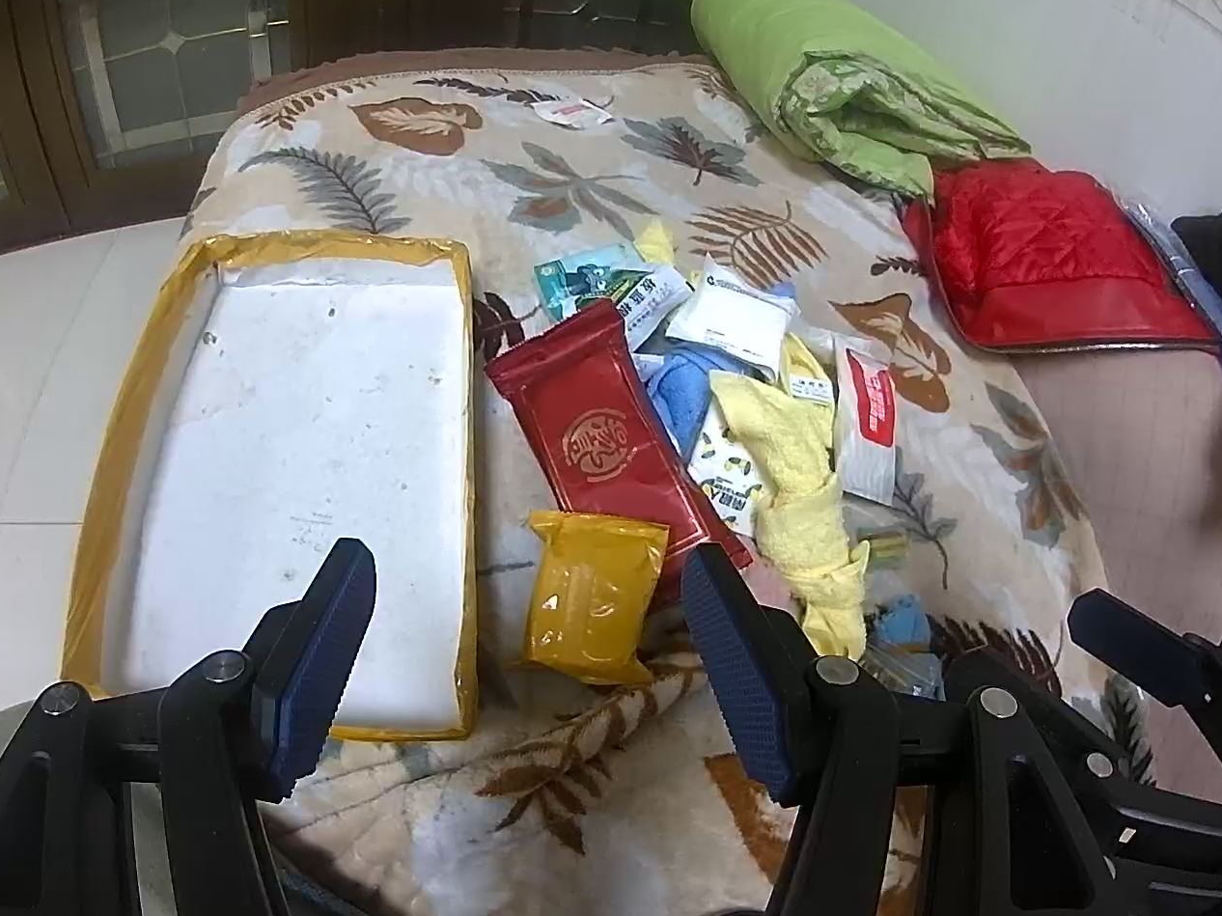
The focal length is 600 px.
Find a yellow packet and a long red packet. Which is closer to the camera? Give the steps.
Yellow packet: at (593, 599), depth ≈ 24.7 cm
Long red packet: at (612, 434), depth ≈ 29.5 cm
Comparison: 24.7 < 29.5
Closer: yellow packet
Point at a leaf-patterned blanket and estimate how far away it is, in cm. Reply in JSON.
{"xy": [438, 821], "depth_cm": 19.0}
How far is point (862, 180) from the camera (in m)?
0.535
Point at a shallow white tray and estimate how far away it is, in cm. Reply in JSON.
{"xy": [303, 473], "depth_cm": 30.2}
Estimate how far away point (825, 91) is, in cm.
46.3
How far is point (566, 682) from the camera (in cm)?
25.5
